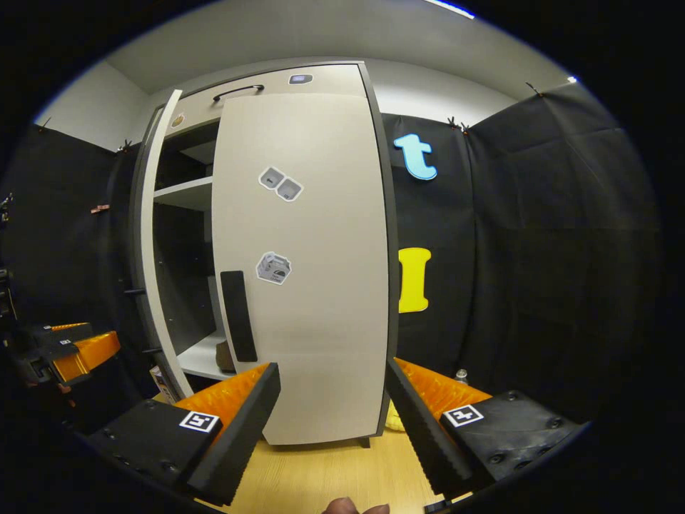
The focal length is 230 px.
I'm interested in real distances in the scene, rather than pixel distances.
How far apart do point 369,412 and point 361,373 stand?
0.443 feet

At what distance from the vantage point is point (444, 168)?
994 mm

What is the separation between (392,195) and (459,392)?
314mm

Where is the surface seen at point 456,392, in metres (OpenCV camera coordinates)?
(0.058, 0.074, 0.083)

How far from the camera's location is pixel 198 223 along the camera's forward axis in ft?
1.95

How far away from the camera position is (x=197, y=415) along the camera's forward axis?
0.06 metres

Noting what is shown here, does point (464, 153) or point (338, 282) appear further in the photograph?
point (464, 153)

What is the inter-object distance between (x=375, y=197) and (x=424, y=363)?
1.05 metres

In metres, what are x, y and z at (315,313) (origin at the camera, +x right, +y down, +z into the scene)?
(-0.038, 0.093, 0.322)

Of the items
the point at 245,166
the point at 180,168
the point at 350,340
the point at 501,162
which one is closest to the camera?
the point at 245,166

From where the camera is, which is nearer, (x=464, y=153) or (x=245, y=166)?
(x=245, y=166)

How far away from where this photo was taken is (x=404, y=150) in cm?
95.7

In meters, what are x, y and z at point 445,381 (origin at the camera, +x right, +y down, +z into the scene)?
(0.057, 0.074, 0.096)

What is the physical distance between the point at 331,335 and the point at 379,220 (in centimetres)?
21.1

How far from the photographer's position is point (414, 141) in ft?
3.18

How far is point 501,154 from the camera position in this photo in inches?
30.47

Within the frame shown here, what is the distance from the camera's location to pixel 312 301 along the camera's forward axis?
1.047 ft

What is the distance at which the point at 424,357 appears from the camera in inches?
39.46

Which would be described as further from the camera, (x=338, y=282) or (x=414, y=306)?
(x=414, y=306)

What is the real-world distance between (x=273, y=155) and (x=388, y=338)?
0.37 m

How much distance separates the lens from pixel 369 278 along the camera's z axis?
1.100ft

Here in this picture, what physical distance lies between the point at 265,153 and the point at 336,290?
25.5 centimetres

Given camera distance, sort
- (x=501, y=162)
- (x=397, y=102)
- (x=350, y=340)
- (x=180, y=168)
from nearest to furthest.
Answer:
(x=350, y=340)
(x=180, y=168)
(x=501, y=162)
(x=397, y=102)
